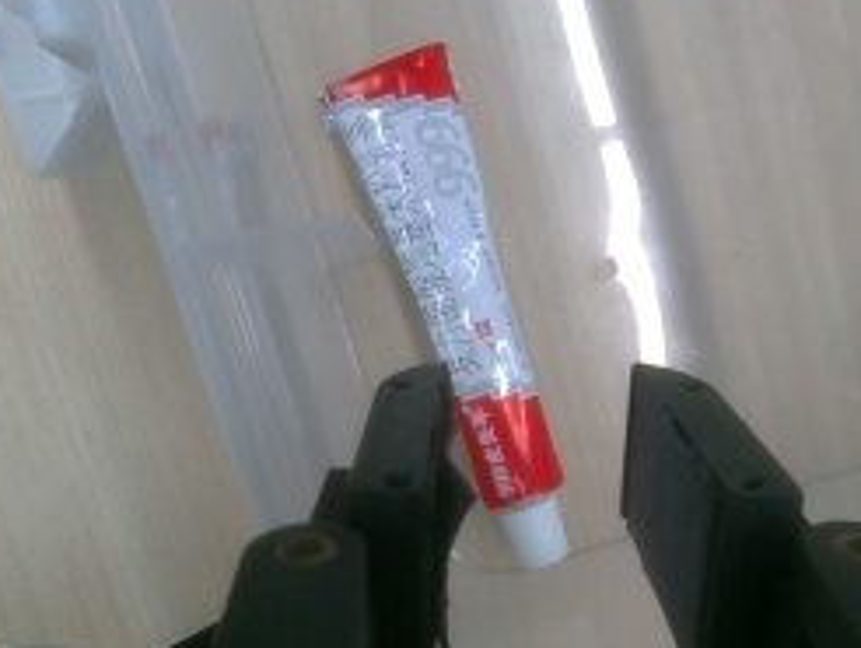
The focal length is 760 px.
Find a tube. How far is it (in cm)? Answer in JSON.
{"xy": [393, 113], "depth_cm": 17.6}
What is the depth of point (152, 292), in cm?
19.6
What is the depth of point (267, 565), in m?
0.07
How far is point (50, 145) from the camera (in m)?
0.14
